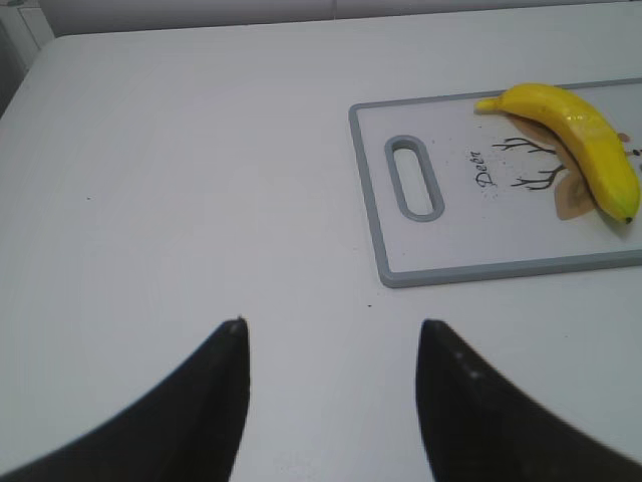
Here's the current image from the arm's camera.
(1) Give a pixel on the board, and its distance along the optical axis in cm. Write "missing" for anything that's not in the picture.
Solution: (365, 161), 47 centimetres
